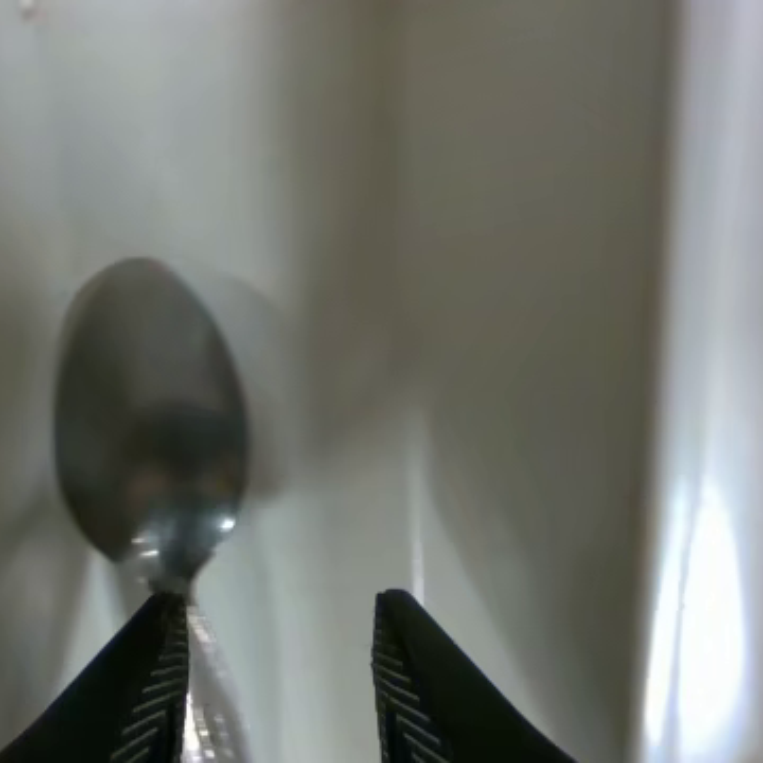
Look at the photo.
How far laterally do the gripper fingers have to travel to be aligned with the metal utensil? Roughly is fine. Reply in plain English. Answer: Roughly 0.02 m to the left for the metal utensil.
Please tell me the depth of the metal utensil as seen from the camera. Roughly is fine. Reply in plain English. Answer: About 0.10 m.
